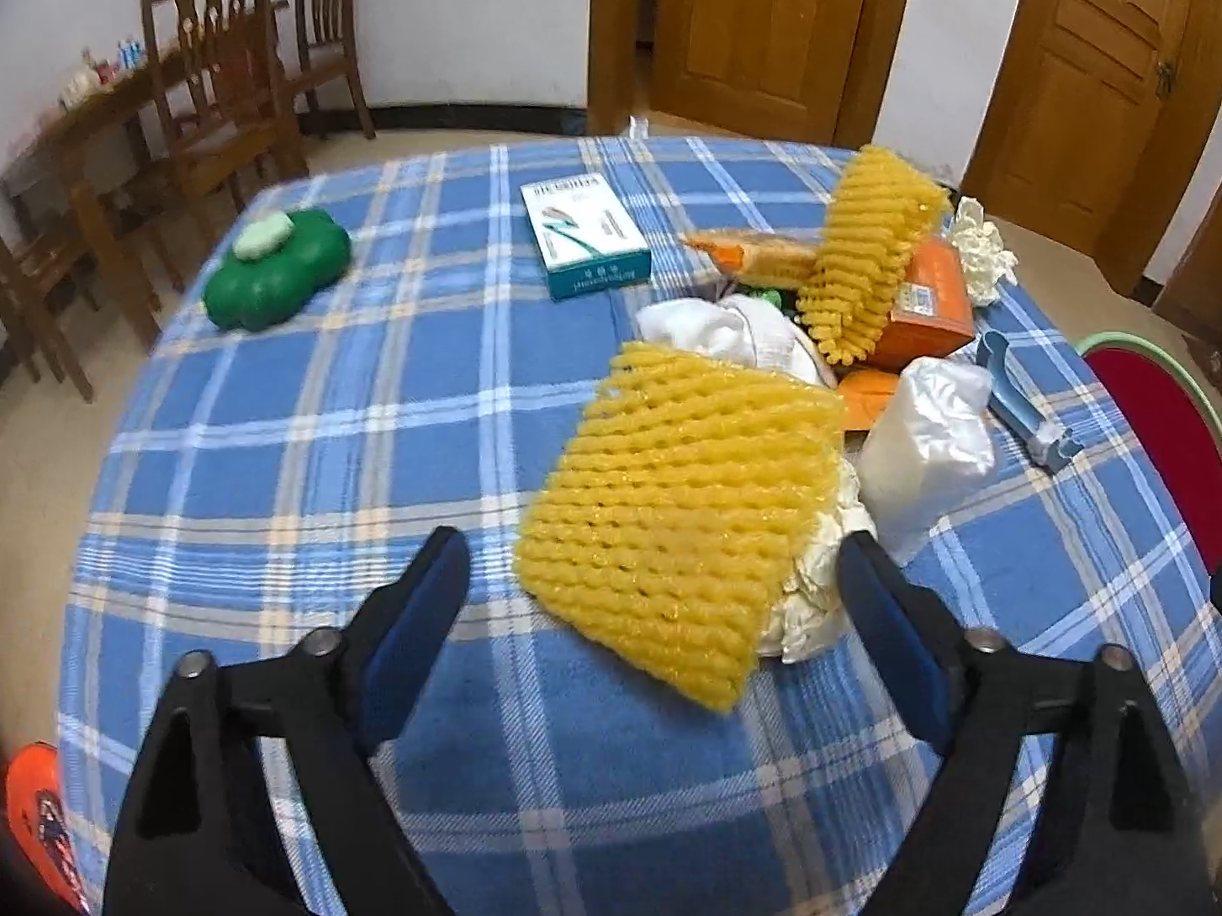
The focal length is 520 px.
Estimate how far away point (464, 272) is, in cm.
25.0
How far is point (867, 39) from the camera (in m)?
1.28
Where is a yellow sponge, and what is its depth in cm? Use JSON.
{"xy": [669, 526], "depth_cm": 11.7}
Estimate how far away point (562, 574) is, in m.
0.13
